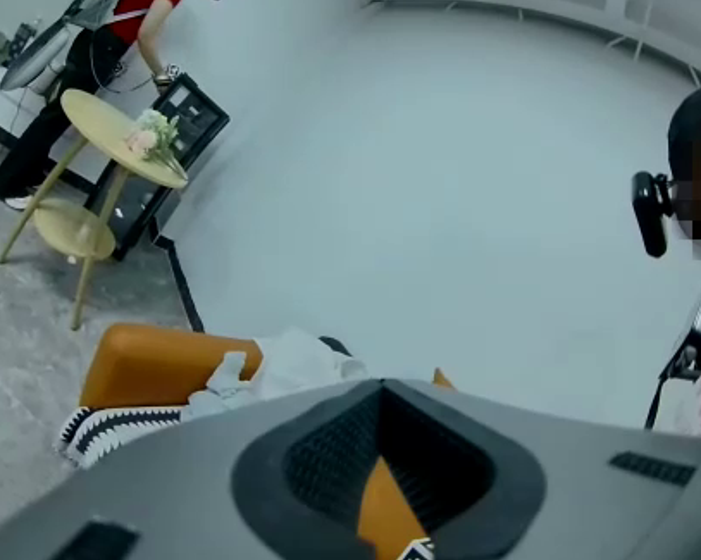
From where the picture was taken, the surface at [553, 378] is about 618 mm away.
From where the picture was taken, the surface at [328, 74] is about 1604 mm away.
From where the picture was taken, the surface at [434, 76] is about 1147 mm away.
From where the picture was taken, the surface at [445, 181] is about 959 mm away.
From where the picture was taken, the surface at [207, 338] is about 585 mm away.
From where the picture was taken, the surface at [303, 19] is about 1474 mm away.
